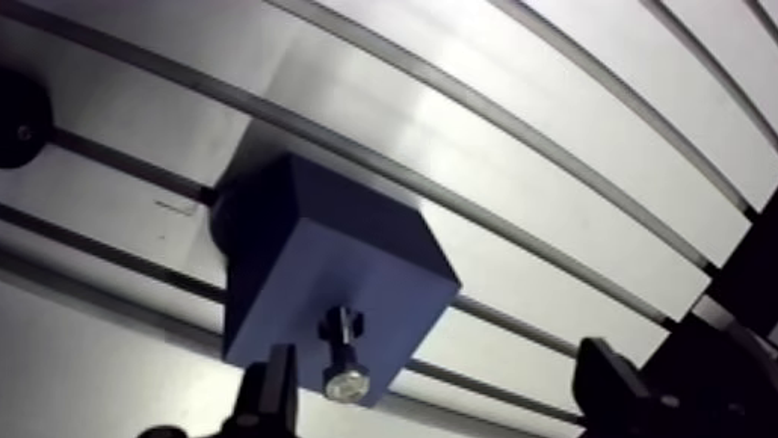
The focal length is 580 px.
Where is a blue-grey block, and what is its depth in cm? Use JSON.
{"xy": [328, 246], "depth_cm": 21.6}
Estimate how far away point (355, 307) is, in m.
0.232
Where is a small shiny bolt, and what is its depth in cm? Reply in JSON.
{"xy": [345, 388], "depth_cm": 21.2}
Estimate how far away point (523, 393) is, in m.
0.377
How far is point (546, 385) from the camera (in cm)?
37.7
